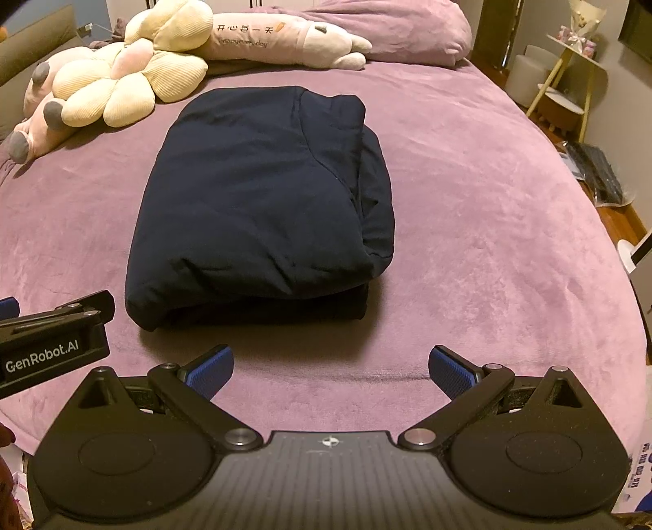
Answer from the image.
Judge whether the surface at (267, 338) lies more than 20 cm away from the camera.
[A] No
[B] Yes

B

Is it the case that the surface at (366, 115) is closer to the camera than the surface at (323, 355)?
[A] Yes
[B] No

B

The surface at (275, 184) is how far from the camera?
[A] 6.0 cm
[B] 47.0 cm
[C] 11.9 cm
[D] 23.7 cm

D

Which is nearer to the camera, would you say: the surface at (478, 226) or the surface at (501, 151)?
[A] the surface at (501, 151)
[B] the surface at (478, 226)

B

